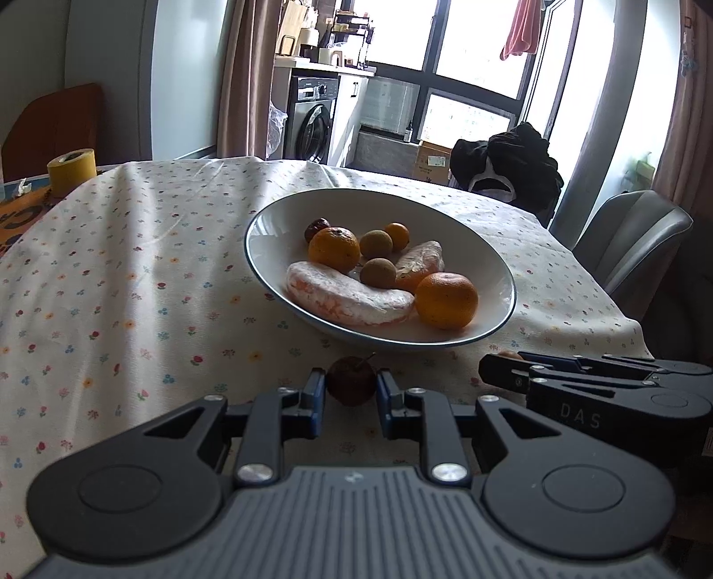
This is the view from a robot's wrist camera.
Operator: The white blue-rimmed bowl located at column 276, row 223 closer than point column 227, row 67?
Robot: yes
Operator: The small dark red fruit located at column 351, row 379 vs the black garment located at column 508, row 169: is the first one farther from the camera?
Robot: no
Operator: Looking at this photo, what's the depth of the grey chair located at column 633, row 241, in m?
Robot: Depth: 0.785 metres.
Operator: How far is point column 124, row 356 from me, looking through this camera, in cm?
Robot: Approximately 15.5 centimetres.
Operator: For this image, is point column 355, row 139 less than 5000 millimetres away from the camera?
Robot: yes
